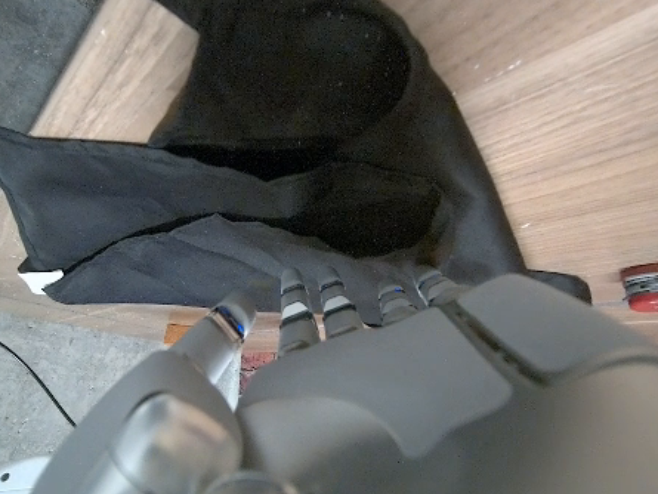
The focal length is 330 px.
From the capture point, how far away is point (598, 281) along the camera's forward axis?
32.2 cm

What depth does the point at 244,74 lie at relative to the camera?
12.8 cm

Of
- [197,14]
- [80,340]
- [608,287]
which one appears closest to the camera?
[197,14]

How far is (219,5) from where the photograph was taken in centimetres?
10.4

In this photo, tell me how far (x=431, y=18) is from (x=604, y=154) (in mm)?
118

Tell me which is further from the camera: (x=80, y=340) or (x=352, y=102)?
(x=80, y=340)

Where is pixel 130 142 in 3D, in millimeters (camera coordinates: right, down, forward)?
(-109, -53, 171)

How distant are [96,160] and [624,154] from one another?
278 millimetres

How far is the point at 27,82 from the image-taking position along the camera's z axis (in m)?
0.834

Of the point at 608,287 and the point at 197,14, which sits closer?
the point at 197,14

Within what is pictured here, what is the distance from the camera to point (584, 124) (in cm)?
15.6

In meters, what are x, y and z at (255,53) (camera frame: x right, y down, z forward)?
(-0.028, -0.066, 0.120)

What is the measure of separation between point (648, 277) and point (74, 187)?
425 mm

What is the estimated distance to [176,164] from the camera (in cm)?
17.5

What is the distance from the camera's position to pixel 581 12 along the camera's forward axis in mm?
113

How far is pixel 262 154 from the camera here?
6.41 inches

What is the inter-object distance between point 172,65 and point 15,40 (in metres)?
1.151

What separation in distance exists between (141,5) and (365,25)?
79mm

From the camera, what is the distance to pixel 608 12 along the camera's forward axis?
0.372 feet

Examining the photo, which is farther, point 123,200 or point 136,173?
point 123,200

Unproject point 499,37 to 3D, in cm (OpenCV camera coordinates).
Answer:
(5.8, -6.7, 12.0)

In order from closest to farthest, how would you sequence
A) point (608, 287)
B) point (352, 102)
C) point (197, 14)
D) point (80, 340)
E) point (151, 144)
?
point (197, 14) < point (352, 102) < point (151, 144) < point (608, 287) < point (80, 340)
